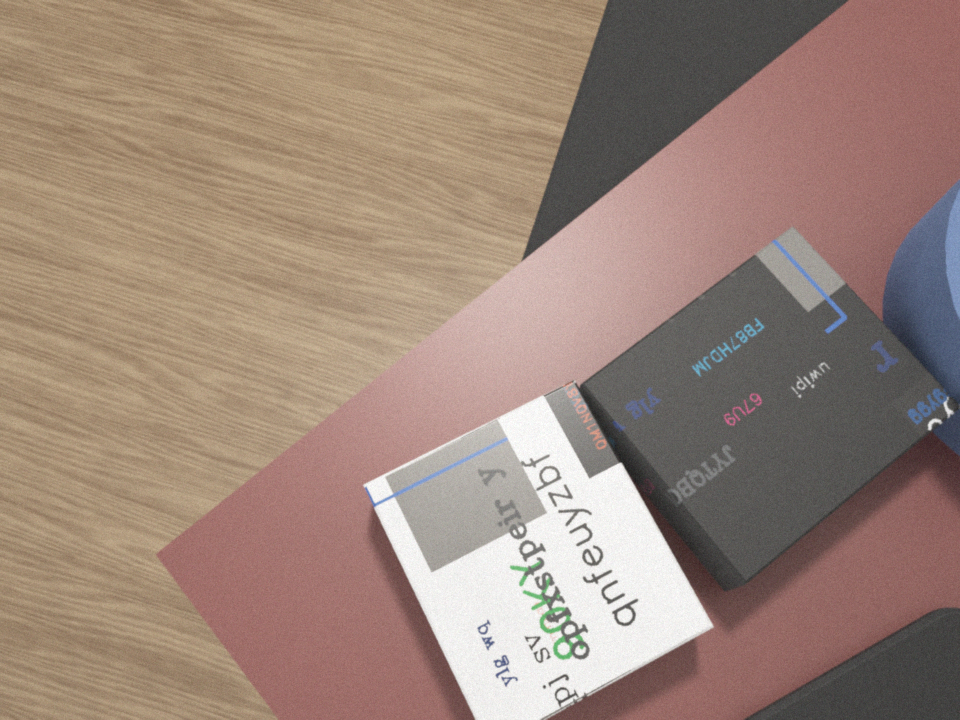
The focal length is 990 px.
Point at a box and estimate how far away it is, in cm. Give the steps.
Location: (536, 559)
Edges: (473, 430), (601, 687)
Apparent size = sqrt((601 - 473)**2 + (687 - 430)**2) = 287 px
Physical size ~ 8.1 cm
Depth = focal length * physical size / apparent size = 990 * 8.1 / 287 = 27.9 cm
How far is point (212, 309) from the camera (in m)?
1.230
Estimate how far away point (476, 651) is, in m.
0.277
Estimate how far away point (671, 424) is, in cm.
29.5
